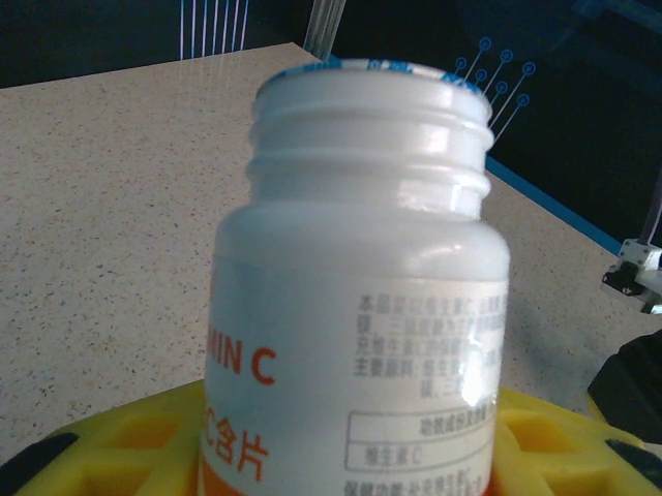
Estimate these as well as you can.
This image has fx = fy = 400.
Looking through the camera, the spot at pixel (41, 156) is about 0.364 meters away.
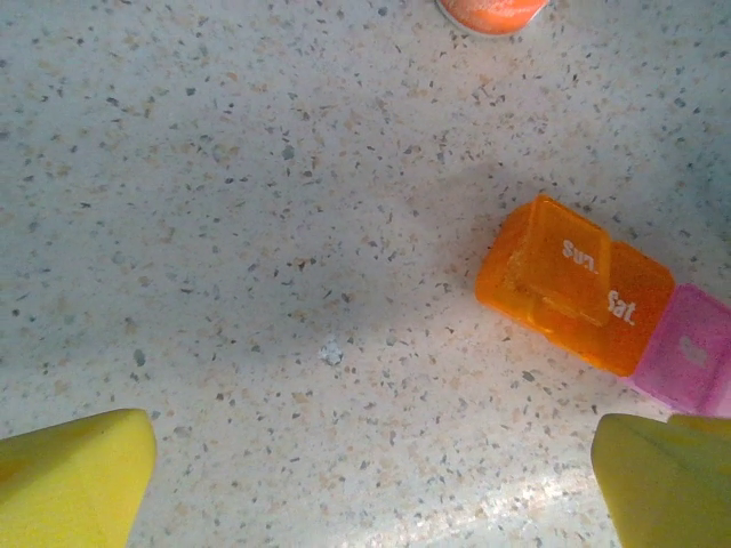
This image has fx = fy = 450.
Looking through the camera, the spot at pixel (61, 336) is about 0.145 meters away.
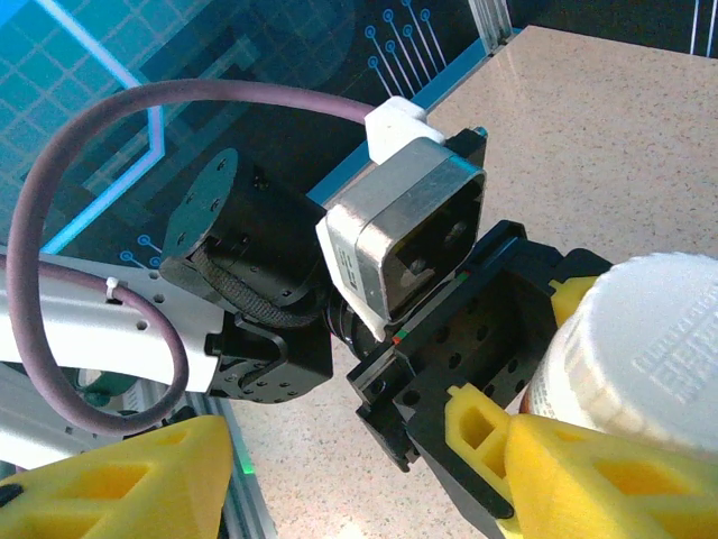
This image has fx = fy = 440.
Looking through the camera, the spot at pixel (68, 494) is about 0.064 meters away.
